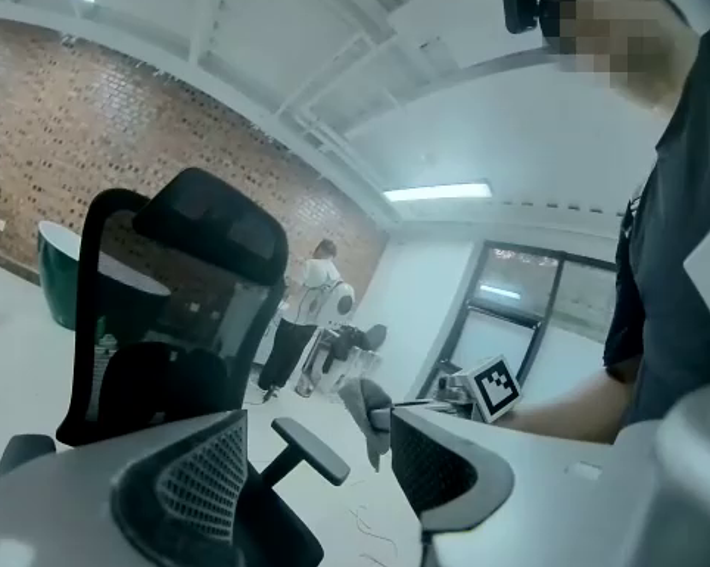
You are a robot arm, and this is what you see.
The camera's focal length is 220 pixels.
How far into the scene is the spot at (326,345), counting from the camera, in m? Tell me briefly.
Maybe 2.92 meters.
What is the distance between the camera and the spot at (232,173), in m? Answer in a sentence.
I'd estimate 2.11 meters.
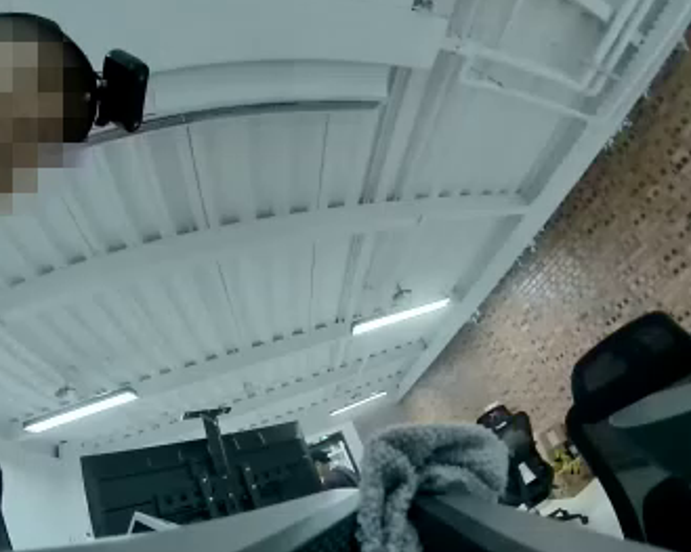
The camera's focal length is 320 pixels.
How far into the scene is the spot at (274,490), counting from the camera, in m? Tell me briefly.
Maybe 1.49 meters.
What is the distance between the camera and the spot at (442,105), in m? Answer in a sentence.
I'd estimate 2.04 meters.
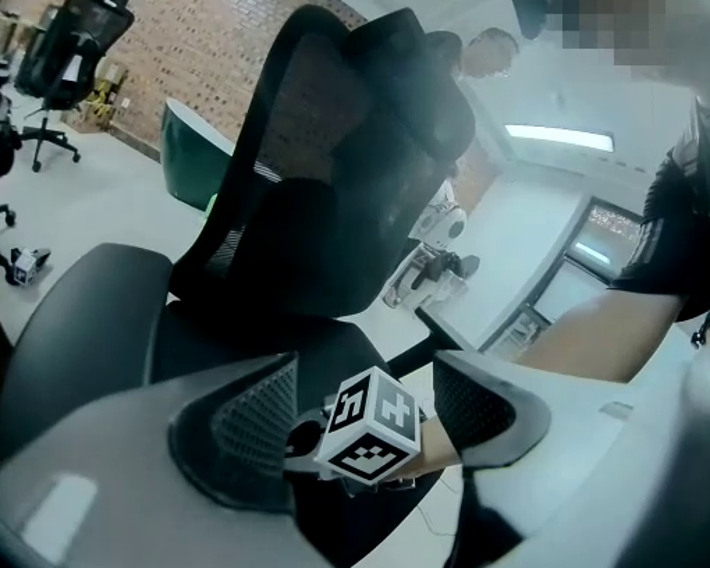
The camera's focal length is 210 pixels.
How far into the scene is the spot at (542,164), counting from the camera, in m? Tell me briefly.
Maybe 2.08 meters.
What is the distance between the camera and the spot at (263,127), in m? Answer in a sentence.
I'd estimate 0.25 meters.
